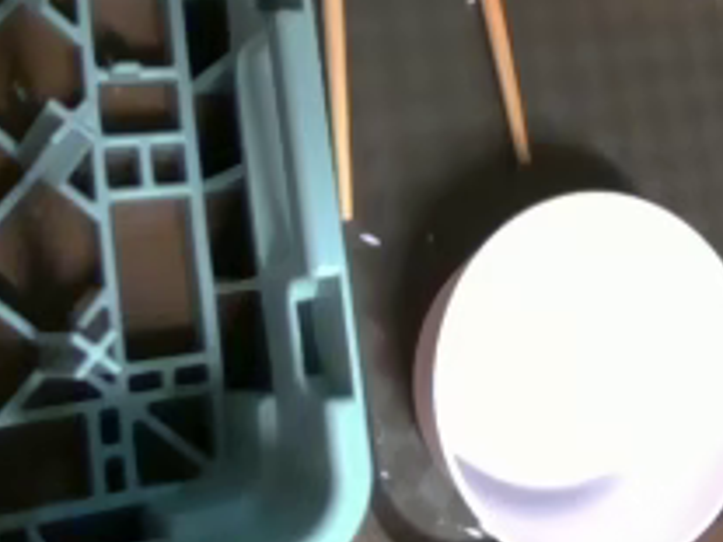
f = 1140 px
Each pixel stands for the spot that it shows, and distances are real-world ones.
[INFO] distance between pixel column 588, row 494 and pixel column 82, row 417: 17.3 centimetres.
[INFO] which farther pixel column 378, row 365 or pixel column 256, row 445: Pixel column 378, row 365.
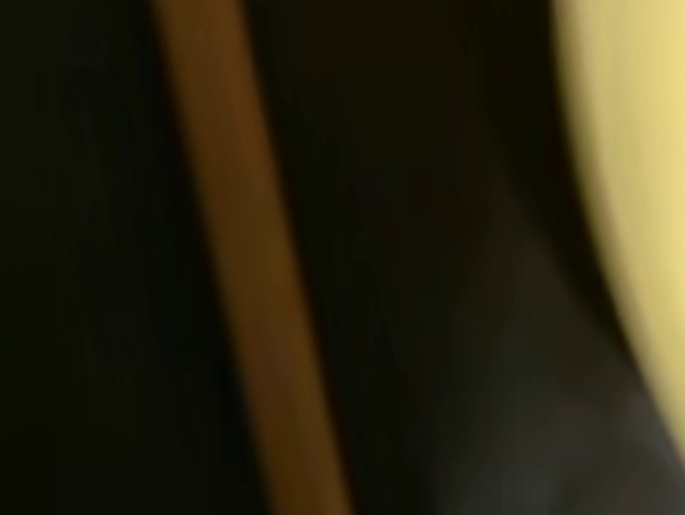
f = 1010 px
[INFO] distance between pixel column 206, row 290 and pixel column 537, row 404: 3.5 centimetres.
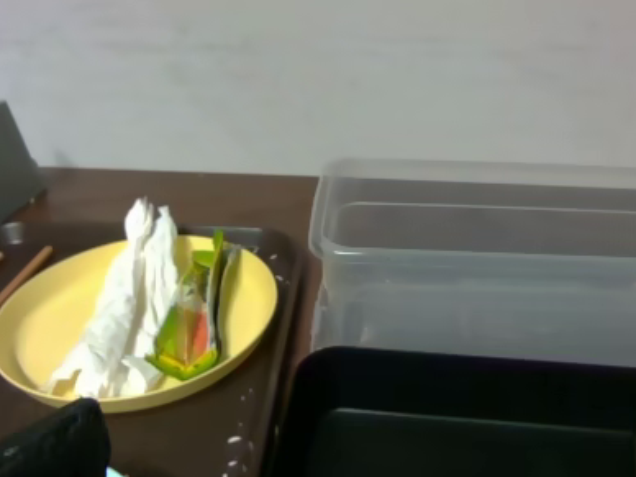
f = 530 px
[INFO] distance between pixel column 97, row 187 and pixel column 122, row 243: 18.7 centimetres.
